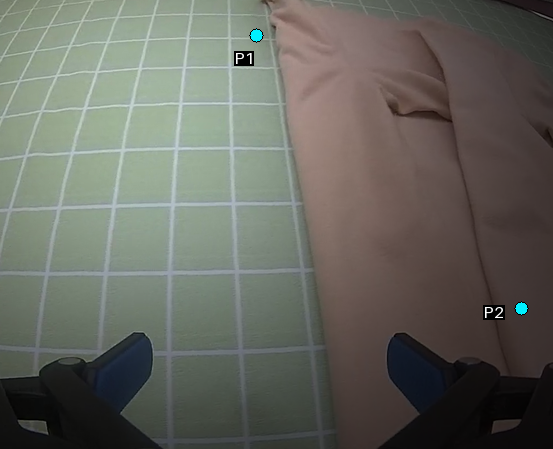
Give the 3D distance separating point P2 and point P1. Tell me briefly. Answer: Roughly 0.322 m in a straight line.
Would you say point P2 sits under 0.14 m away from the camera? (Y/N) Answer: N
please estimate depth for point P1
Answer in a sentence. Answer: It's about 0.365 m away.
